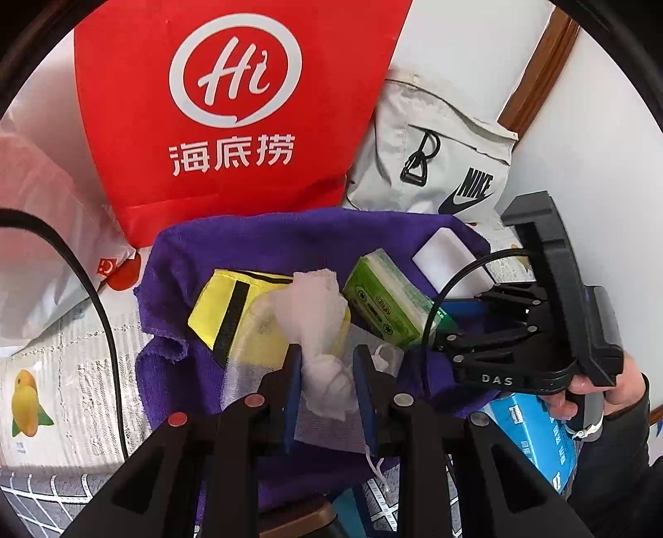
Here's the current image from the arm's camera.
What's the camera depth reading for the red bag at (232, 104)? 5 inches
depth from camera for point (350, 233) 10 inches
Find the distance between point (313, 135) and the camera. 7 inches
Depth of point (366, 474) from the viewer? 5 inches
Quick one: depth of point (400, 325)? 7 inches
